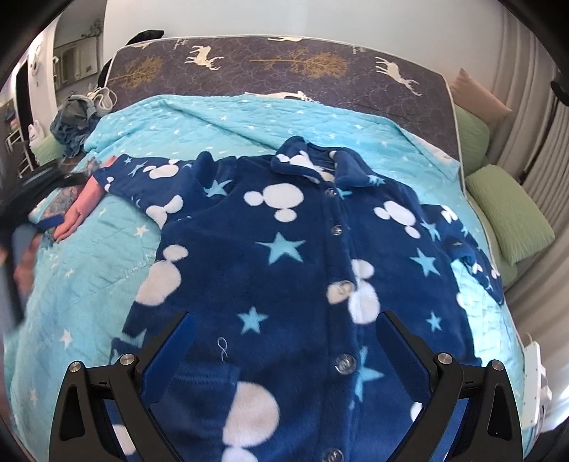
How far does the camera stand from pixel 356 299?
205mm

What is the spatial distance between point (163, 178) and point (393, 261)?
38.4cm

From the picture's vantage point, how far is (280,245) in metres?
0.249

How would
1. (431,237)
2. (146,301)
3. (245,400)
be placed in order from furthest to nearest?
(431,237)
(146,301)
(245,400)

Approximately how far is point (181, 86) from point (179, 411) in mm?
1149

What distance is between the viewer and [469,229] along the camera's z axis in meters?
0.479

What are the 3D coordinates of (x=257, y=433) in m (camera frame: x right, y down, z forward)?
(-0.021, 0.137, 0.120)

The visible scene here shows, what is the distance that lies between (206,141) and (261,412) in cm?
69.3

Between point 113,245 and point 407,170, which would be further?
point 407,170

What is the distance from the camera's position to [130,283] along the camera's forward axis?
0.208 meters

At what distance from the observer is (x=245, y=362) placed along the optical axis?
0.527 feet

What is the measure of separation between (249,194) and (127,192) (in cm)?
23.4

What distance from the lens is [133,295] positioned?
7.82 inches

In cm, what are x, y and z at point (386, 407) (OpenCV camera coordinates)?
(8.8, 13.7, 14.0)

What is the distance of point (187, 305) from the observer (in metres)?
0.185

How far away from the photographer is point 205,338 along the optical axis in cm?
16.8

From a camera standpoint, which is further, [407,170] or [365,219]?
[407,170]

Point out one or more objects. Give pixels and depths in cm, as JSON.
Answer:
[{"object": "navy fleece jacket", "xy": [302, 277], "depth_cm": 22.1}]
